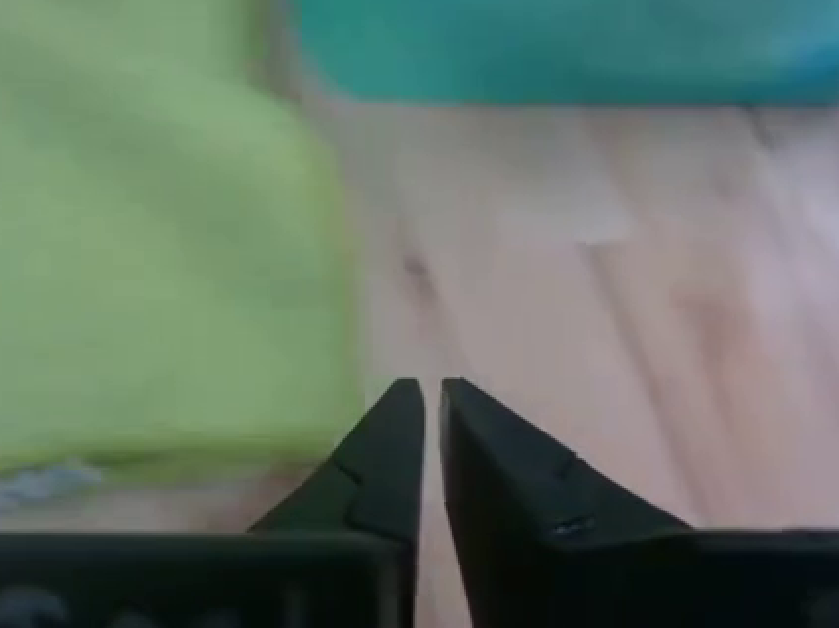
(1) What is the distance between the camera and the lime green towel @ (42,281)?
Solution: 128 millimeters
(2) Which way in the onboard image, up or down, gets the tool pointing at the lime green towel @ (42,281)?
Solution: up
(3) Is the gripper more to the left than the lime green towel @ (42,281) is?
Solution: no
